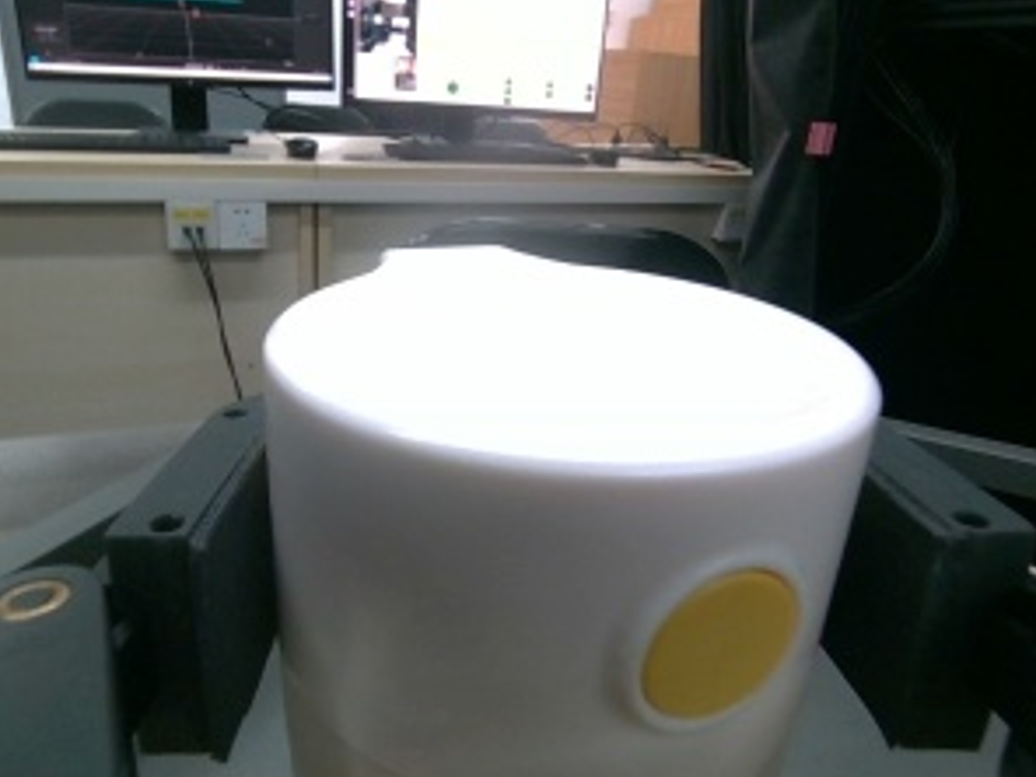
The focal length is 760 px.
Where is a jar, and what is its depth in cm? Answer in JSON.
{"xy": [558, 533], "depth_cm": 5.7}
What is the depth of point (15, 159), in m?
1.229
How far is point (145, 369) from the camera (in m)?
1.416
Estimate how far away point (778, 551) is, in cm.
6.2
